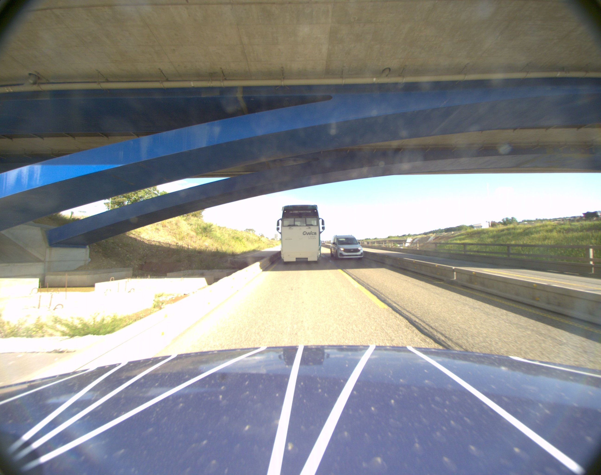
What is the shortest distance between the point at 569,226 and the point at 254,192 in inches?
2277

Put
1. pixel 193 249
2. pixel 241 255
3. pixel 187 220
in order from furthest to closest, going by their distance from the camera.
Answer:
1. pixel 187 220
2. pixel 193 249
3. pixel 241 255

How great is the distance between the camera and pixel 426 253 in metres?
20.5

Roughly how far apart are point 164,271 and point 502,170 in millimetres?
27553

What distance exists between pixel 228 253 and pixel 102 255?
31.5ft

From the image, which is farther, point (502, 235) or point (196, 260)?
point (502, 235)

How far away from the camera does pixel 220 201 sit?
43.5 feet

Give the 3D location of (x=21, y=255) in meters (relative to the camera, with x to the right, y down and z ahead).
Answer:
(-15.09, 0.84, 11.39)

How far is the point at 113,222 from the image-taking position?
477 inches

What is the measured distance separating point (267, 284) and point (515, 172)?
830 inches

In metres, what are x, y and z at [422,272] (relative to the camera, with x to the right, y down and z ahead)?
(4.80, 1.29, 8.38)

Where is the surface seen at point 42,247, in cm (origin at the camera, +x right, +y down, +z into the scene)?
(-1459, 42, 1186)

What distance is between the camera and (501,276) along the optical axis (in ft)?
27.8

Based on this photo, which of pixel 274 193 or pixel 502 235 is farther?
pixel 502 235

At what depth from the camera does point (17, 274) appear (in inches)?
418

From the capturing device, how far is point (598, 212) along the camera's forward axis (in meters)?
38.5

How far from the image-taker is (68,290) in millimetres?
10868

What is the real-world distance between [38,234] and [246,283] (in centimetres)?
1361

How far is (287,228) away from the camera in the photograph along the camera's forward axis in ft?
47.0

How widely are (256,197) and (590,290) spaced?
48.5 ft

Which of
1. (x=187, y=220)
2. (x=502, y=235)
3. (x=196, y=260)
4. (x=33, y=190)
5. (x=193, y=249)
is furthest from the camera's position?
(x=502, y=235)

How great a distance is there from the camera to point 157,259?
18.3 metres

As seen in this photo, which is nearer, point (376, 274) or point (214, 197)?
point (376, 274)
